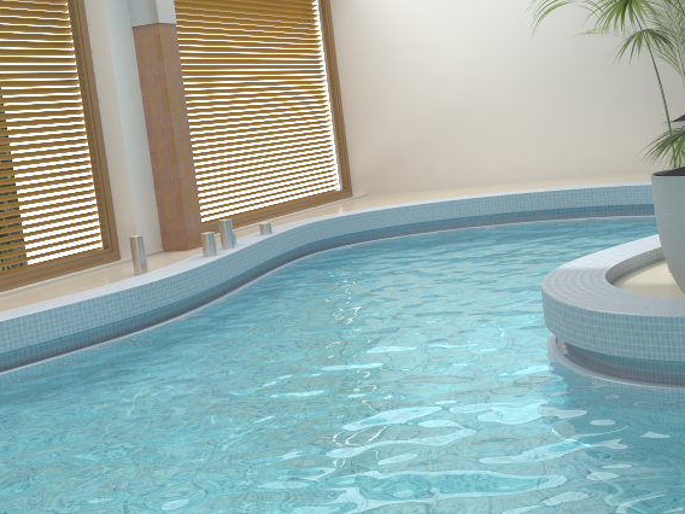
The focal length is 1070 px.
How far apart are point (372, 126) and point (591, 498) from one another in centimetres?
1164

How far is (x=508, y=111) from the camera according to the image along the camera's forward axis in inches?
552

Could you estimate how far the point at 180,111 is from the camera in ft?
34.5

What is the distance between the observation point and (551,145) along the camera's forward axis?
1384 cm

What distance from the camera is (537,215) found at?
11716mm

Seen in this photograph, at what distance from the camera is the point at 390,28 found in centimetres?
1453

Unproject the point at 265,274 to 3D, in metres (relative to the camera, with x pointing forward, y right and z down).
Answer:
(10.00, -0.71, 0.16)

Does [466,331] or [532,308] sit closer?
[466,331]

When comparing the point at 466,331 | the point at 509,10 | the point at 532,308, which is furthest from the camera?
the point at 509,10

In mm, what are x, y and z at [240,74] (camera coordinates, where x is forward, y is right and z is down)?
(13136, -1241, -2237)

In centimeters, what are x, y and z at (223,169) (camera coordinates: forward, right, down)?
(1264, -139, -103)

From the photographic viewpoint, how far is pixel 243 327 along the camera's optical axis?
7.49 m

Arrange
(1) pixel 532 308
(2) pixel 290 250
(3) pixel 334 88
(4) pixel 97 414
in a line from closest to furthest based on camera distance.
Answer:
(4) pixel 97 414
(1) pixel 532 308
(2) pixel 290 250
(3) pixel 334 88

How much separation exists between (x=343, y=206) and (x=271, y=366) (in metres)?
7.55

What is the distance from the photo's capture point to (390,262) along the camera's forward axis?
9865 millimetres

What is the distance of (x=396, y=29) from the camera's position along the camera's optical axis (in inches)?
570

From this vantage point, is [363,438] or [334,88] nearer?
[363,438]

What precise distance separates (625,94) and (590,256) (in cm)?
737

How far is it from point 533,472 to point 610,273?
2.40 meters

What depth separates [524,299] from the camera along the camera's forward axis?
7217 millimetres

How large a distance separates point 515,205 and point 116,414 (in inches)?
276

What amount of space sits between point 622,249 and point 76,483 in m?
3.75
